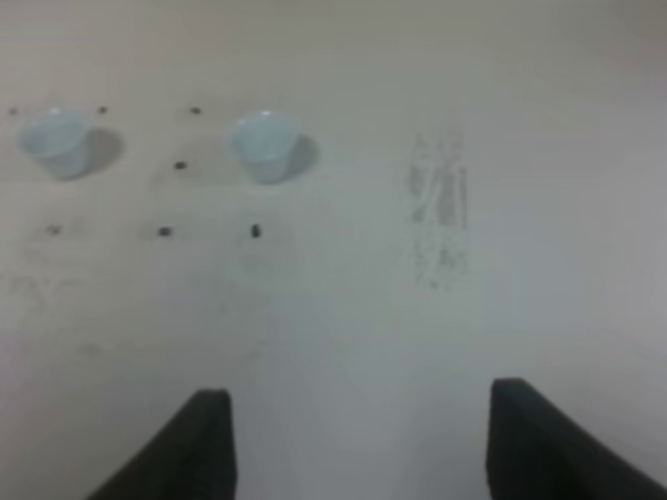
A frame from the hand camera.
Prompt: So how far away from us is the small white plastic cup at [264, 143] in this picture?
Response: 49.6 cm

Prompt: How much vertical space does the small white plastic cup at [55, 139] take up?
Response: 4.0 cm

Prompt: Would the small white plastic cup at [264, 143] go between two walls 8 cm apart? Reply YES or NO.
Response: YES

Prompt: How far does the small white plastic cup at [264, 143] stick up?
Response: 4.0 cm

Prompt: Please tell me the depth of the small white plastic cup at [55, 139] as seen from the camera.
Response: 50.5 cm

